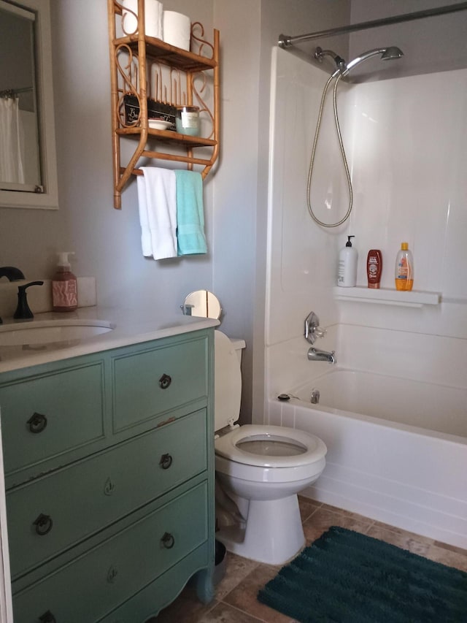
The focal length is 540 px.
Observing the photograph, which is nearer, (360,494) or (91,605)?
(91,605)

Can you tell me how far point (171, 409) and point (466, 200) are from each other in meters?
2.01

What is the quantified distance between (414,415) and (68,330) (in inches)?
78.9

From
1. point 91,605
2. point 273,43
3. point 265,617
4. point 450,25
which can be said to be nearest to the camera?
point 91,605

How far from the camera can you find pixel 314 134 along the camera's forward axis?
8.84ft

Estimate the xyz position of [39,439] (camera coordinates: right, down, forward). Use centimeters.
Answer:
(-43, 28, 119)

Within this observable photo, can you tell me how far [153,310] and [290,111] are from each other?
1120mm

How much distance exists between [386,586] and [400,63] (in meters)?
2.57

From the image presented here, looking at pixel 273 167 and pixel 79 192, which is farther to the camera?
pixel 273 167

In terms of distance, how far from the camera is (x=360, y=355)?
314 cm

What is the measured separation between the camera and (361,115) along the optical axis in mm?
3008

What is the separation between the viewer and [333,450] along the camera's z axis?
2.45 meters

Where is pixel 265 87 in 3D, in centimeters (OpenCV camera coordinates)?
(14, -97, 233)

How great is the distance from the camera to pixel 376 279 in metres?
3.03

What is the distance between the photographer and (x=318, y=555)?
207cm

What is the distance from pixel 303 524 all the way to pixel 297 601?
49 centimetres

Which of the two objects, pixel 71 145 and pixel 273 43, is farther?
pixel 273 43

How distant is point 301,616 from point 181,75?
210 cm

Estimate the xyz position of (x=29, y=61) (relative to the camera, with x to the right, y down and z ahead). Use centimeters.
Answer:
(-64, -78, 169)

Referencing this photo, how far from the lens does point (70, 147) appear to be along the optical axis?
6.09ft

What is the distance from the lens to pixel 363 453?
237 cm

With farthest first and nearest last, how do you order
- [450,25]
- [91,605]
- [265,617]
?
[450,25], [265,617], [91,605]

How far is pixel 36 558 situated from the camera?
121cm
